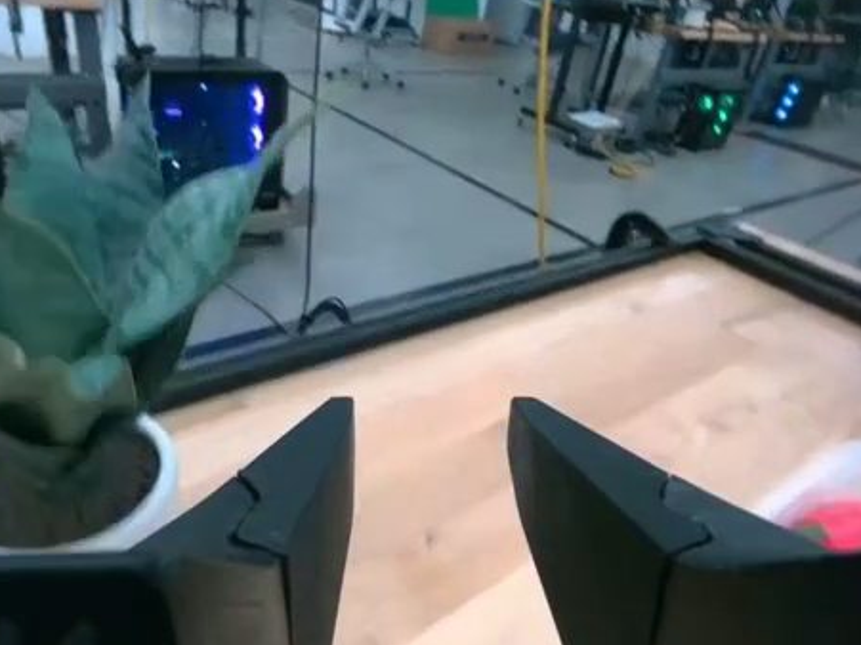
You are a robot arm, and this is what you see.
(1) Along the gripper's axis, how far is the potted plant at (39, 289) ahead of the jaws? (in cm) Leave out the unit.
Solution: 9.2
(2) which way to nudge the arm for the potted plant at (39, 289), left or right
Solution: left
